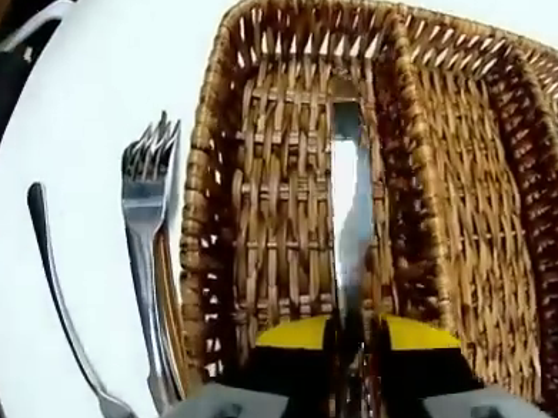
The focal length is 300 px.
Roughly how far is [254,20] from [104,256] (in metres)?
0.145

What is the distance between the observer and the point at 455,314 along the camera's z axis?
12.3cm

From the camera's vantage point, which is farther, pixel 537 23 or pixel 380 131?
pixel 537 23

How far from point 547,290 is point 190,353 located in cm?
17.2

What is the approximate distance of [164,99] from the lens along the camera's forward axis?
169 millimetres

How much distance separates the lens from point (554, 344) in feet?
0.323

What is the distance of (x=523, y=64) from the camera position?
0.117 m

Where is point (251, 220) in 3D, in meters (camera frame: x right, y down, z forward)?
(-0.013, 0.005, 0.142)

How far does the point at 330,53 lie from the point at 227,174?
0.094 metres

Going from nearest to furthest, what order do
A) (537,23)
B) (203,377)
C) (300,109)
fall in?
1. (203,377)
2. (300,109)
3. (537,23)

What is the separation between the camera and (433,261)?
0.310ft

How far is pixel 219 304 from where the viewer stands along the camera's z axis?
0.120 metres

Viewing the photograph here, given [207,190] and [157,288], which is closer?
[207,190]

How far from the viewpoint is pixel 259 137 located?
0.154 meters

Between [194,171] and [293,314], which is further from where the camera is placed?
[293,314]

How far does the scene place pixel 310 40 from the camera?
0.496 feet

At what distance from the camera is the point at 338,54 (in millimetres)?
160

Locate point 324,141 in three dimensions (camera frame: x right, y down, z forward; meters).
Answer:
(0.023, -0.035, 0.151)

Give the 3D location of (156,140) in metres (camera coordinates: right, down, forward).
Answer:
(-0.070, -0.036, 0.156)

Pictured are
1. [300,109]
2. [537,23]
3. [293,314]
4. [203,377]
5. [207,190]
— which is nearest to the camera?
[203,377]

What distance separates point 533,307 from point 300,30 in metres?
0.205

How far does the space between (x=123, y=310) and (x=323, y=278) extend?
0.105 metres

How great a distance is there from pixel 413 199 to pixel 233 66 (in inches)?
4.16
